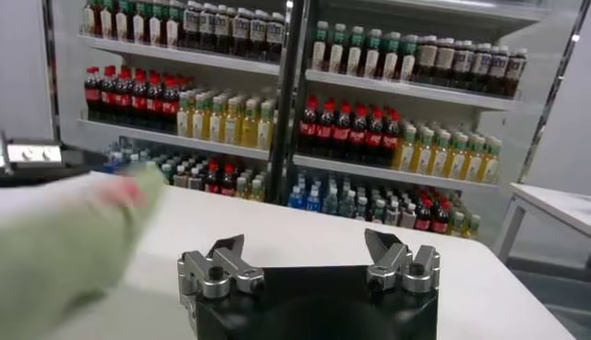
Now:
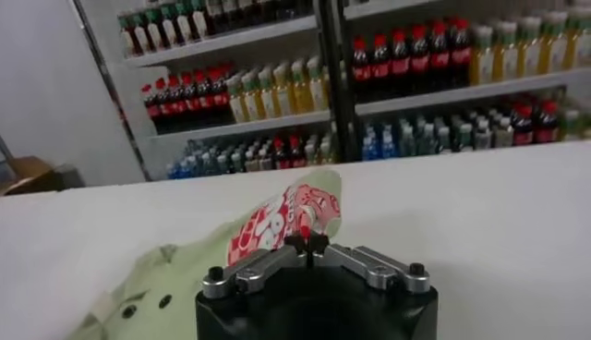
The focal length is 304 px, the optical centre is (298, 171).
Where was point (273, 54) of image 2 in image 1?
[234, 84]
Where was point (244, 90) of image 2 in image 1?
[195, 107]
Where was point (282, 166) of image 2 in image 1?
[210, 190]
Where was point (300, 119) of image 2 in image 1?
[241, 151]
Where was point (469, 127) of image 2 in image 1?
[383, 202]
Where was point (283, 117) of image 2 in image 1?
[224, 144]
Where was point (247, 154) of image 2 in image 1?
[179, 168]
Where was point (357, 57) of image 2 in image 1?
[307, 114]
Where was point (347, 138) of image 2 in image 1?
[279, 181]
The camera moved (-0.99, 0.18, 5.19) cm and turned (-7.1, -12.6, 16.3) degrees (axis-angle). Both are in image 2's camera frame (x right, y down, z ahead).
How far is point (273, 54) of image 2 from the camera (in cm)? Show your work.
Match in image 1: (234, 84)
Lens distortion: small
Without the rotation = (234, 84) rotated by (7.1, 12.6, -16.3) degrees = (273, 58)
Shift in y = 58 - 54 = 4 px, too small to triangulate
Depth ≈ 150.5 cm
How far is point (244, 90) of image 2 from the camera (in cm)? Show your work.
Match in image 1: (195, 107)
Lens distortion: small
Without the rotation = (195, 107) rotated by (7.1, 12.6, -16.3) degrees = (244, 93)
Shift in y = 93 - 90 = 3 px, too small to triangulate
Depth ≈ 131.9 cm
